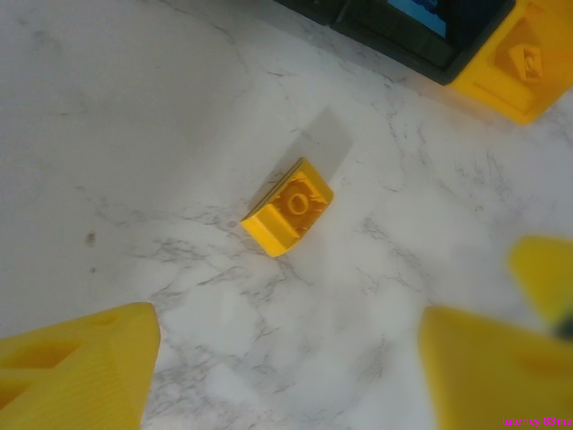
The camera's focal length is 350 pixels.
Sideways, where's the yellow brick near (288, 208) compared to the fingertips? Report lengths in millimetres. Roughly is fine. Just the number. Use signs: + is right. -1
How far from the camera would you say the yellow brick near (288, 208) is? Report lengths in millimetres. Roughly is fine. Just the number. 215
